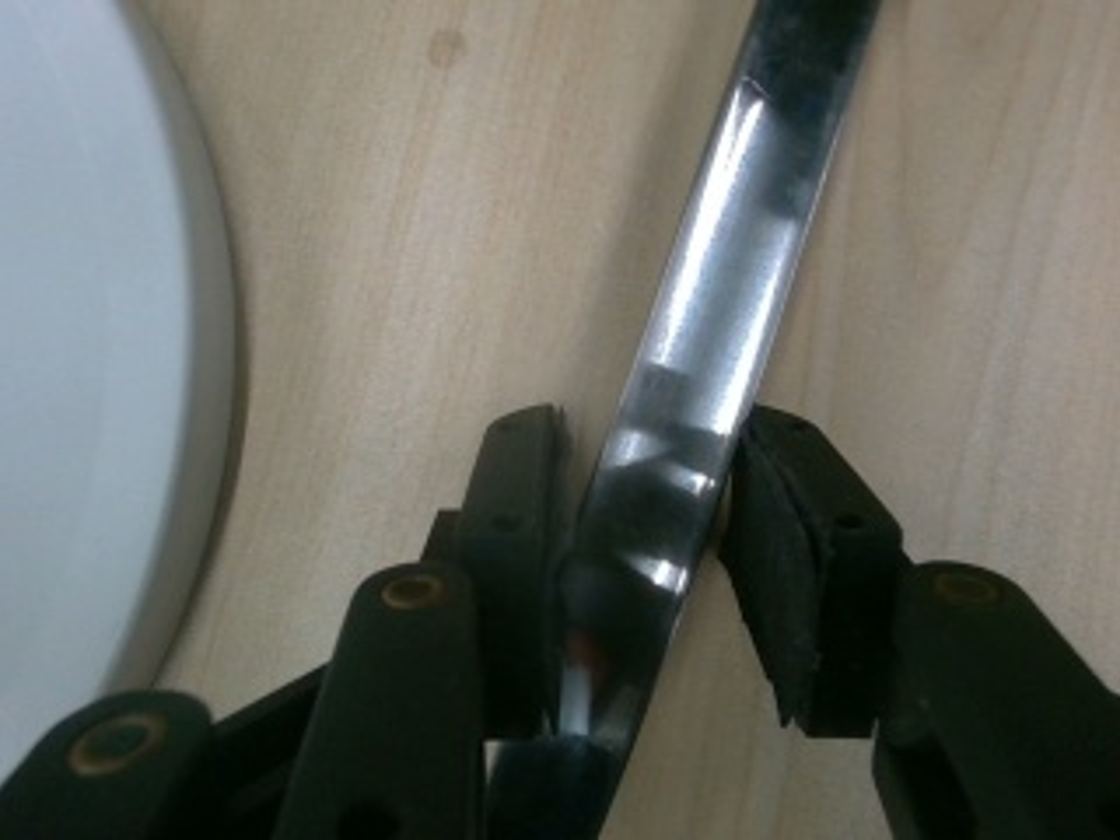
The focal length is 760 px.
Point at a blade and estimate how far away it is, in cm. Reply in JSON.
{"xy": [652, 495], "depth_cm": 8.9}
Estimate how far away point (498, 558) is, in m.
0.072
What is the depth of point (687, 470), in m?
0.089
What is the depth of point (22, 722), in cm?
10.2
